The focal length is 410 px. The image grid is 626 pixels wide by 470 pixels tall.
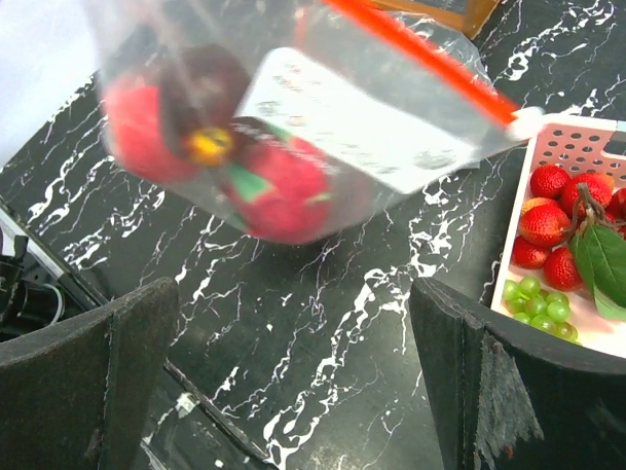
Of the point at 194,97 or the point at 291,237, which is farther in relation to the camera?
the point at 291,237

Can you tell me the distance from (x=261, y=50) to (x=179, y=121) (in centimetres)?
7.7

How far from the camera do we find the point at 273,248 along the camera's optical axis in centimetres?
46.5

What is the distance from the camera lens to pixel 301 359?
1.350ft

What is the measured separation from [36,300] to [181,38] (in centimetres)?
38.0

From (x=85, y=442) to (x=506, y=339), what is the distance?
0.092 metres

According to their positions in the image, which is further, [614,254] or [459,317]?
[614,254]

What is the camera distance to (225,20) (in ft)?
0.700

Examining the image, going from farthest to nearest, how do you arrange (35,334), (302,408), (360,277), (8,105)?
(8,105) > (360,277) > (302,408) > (35,334)

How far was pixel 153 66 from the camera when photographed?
0.782 feet

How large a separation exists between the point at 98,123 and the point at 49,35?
0.146 m

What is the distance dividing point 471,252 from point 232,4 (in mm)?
320

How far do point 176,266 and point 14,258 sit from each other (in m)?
0.161

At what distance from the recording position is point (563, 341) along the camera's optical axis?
0.086 metres

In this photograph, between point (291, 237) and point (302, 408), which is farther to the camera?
point (302, 408)

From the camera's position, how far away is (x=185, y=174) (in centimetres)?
29.5

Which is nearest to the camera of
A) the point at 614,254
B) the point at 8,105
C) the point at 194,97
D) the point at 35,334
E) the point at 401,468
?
the point at 35,334

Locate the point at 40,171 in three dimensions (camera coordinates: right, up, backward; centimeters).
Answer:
(-40.4, 9.5, -59.8)

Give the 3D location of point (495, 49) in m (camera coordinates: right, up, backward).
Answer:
(0.229, 0.231, -0.501)

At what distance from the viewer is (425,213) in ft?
1.446

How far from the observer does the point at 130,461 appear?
0.107 metres

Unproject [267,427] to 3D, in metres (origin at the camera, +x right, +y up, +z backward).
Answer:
(-0.044, -0.189, -0.394)

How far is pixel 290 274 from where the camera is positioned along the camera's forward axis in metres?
0.449
